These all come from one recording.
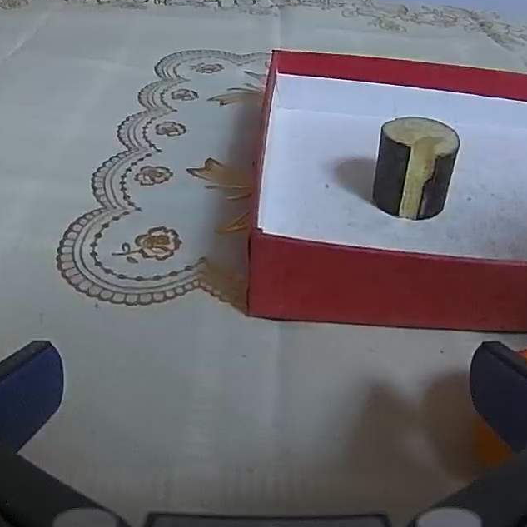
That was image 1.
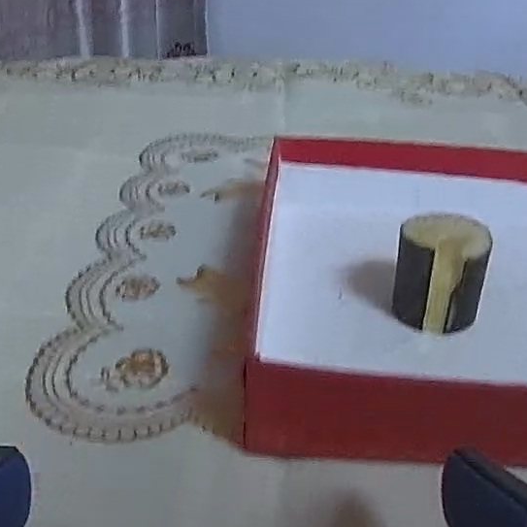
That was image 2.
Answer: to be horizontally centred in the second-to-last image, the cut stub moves left.
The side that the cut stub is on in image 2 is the right.
